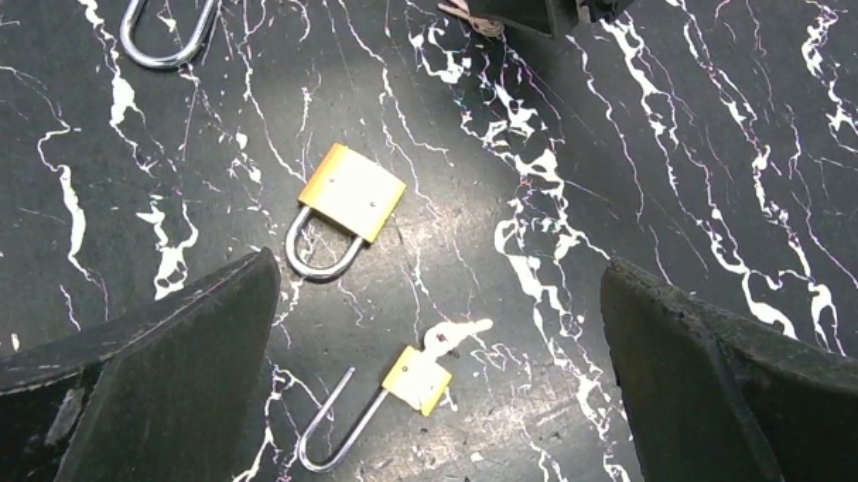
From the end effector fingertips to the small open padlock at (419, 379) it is 0.164 m.
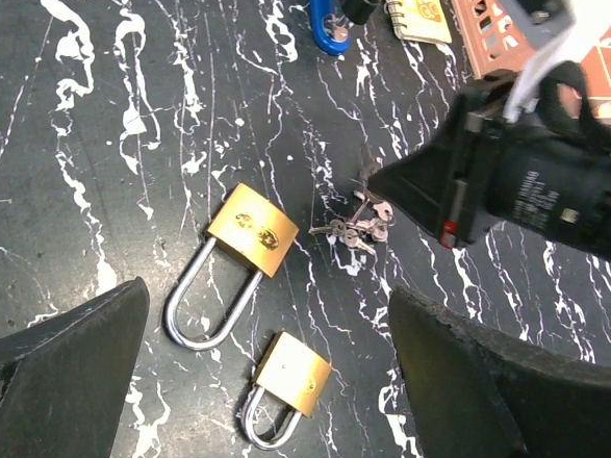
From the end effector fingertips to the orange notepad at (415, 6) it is 0.417 m.
